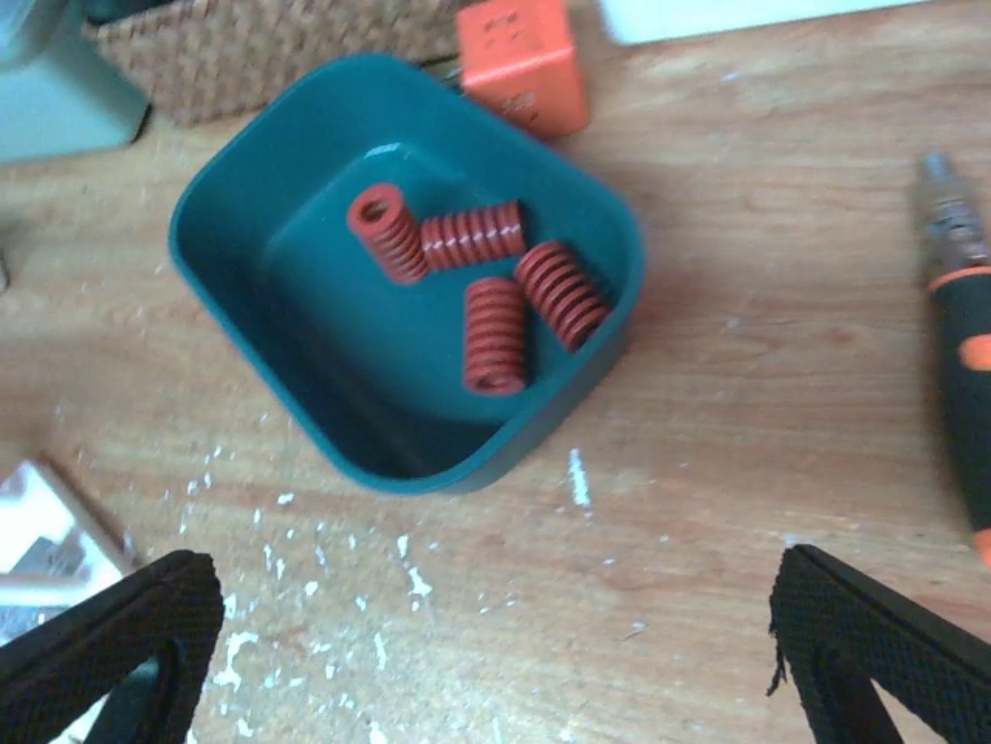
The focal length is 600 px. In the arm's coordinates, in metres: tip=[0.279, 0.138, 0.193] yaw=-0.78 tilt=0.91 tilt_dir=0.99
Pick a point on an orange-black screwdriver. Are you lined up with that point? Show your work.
Orange-black screwdriver: pixel (960, 357)
Where the gripper would land if it went straight down: (607, 615)
Gap right in the picture ≈ 0.145 m
Gap up in the picture ≈ 0.090 m
Picture right, in the arm's axes = (cos(yaw), sin(yaw)) = (cos(-0.78), sin(-0.78)) = (0.711, -0.703)
Picture up, in the arm's axes = (-sin(yaw), cos(yaw)) = (0.703, 0.711)
Move = gap right × picture right + gap up × picture up = 0.145 × (0.711, -0.703) + 0.090 × (0.703, 0.711) = (0.166, -0.038) m
Target = tip + move = (0.279, 0.138) + (0.166, -0.038) = (0.445, 0.100) m
Distance to move = √(0.166² + (-0.038)²) = 0.170 m
Lined up (within 0.02 m)? 0.170 ≥ 0.02, so no
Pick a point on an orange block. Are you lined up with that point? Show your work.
Orange block: pixel (519, 62)
Where the gripper would land if it went straight down: (607, 615)
Gap right in the picture ≈ -0.018 m
Gap up in the picture ≈ 0.262 m
Picture right, in the arm's axes = (cos(yaw), sin(yaw)) = (cos(-0.78), sin(-0.78)) = (0.711, -0.703)
Picture up, in the arm's axes = (-sin(yaw), cos(yaw)) = (0.703, 0.711)
Move = gap right × picture right + gap up × picture up = -0.018 × (0.711, -0.703) + 0.262 × (0.703, 0.711) = (0.171, 0.199) m
Target = tip + move = (0.279, 0.138) + (0.171, 0.199) = (0.450, 0.337) m
Distance to move = √(0.171² + 0.199²) = 0.262 m
Lined up (within 0.02 m)? 0.262 ≥ 0.02, so no
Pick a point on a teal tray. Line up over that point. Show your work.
Teal tray: pixel (389, 450)
Where the gripper would land if it went straight down: (607, 615)
Gap right in the picture ≈ -0.104 m
Gap up in the picture ≈ 0.079 m
Picture right, in the arm's axes = (cos(yaw), sin(yaw)) = (cos(-0.78), sin(-0.78)) = (0.711, -0.703)
Picture up, in the arm's axes = (-sin(yaw), cos(yaw)) = (0.703, 0.711)
Move = gap right × picture right + gap up × picture up = -0.104 × (0.711, -0.703) + 0.079 × (0.703, 0.711) = (-0.018, 0.129) m
Target = tip + move = (0.279, 0.138) + (-0.018, 0.129) = (0.261, 0.267) m
Distance to move = √((-0.018)² + 0.129²) = 0.130 m
Already lined up (within 0.02 m)? 0.130 ≥ 0.02, so no
